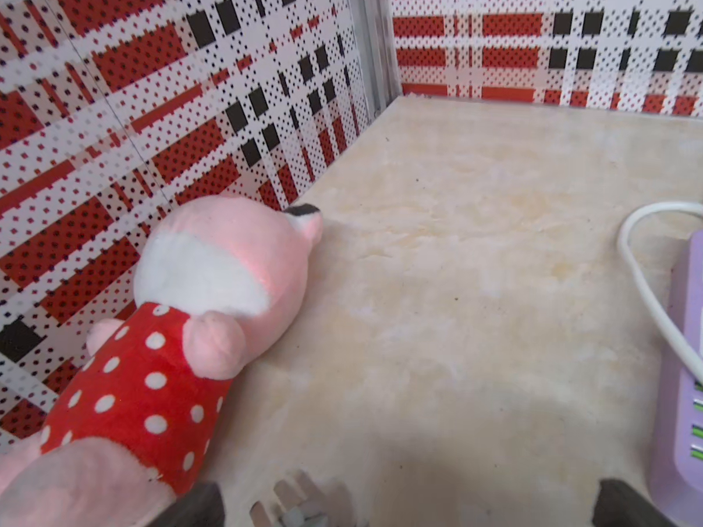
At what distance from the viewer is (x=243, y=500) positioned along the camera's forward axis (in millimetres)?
206

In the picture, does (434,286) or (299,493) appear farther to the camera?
(434,286)

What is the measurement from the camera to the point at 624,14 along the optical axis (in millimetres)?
379

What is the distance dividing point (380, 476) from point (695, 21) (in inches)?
19.17

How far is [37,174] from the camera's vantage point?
27.7 centimetres

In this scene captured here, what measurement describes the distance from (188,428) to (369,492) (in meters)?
0.09

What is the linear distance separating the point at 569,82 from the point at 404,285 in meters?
0.35

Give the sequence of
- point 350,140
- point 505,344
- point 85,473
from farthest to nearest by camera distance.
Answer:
point 350,140 → point 505,344 → point 85,473

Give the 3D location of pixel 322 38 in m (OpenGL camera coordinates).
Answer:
(-0.029, 0.237, -0.462)

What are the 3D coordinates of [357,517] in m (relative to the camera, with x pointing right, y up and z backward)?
(0.004, -0.115, -0.186)

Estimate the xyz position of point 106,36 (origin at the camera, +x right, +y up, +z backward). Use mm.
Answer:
(-159, 141, -293)

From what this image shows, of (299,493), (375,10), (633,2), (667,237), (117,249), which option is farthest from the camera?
(375,10)

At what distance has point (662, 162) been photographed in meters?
0.32

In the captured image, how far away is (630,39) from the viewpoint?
389mm

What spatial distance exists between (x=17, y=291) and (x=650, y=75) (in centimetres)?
59.3

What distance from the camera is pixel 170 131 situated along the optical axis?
34.2cm

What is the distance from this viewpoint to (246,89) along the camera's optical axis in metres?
0.39

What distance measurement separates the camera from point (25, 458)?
189mm

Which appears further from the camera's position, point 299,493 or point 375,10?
point 375,10

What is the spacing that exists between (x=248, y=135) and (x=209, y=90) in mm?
53

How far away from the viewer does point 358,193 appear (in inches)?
15.01

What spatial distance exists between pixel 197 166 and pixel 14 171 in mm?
124

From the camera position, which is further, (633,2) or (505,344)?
(633,2)
